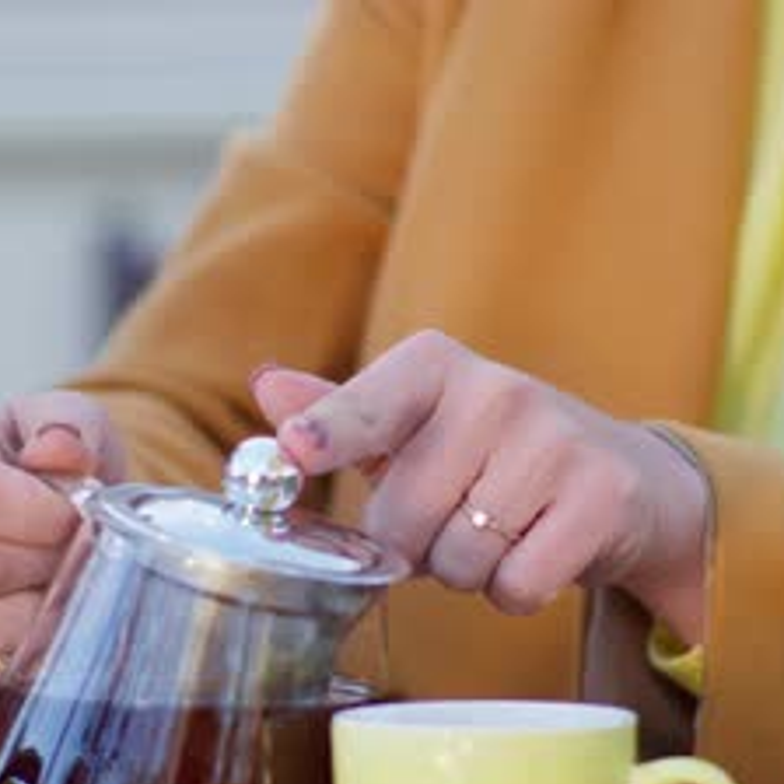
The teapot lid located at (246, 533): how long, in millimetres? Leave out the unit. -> 98
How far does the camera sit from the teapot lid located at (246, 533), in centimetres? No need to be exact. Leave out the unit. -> 128
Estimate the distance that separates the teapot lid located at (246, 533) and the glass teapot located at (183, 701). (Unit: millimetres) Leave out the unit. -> 56
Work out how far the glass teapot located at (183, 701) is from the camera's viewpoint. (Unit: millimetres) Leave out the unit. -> 1279
